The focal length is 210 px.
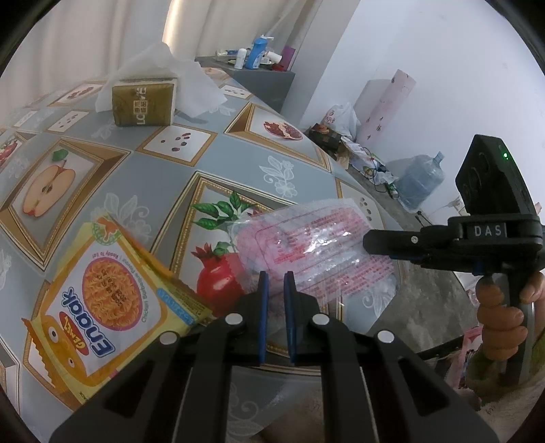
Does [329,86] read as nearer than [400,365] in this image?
No

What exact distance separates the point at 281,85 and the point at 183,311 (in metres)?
1.318

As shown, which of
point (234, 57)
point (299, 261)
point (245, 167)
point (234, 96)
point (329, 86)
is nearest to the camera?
point (299, 261)

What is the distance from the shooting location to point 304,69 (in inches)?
42.06

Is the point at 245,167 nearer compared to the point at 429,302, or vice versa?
the point at 245,167

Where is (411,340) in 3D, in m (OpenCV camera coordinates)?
(0.627, 0.488, 0.673)

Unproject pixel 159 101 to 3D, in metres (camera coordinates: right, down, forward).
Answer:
(-0.119, -0.138, 0.169)

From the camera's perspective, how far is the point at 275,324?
0.117 metres

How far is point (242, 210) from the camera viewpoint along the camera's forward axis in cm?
16.1

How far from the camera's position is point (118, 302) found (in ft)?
0.270

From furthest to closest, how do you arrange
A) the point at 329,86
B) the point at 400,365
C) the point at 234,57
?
the point at 329,86, the point at 234,57, the point at 400,365

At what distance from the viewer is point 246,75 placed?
2.557 ft

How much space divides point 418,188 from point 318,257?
1.446 m

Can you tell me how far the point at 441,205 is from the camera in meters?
1.218

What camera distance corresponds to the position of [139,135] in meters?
0.178

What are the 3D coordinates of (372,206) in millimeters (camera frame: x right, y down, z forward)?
(123, -29, 230)

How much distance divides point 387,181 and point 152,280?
4.782 feet

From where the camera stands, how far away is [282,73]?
0.952 m

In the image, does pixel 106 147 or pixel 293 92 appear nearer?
pixel 106 147

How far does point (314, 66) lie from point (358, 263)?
1388 millimetres

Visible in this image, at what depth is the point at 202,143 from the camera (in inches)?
7.79

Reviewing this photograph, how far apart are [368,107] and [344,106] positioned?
0.213m

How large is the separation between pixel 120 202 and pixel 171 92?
13.0 cm
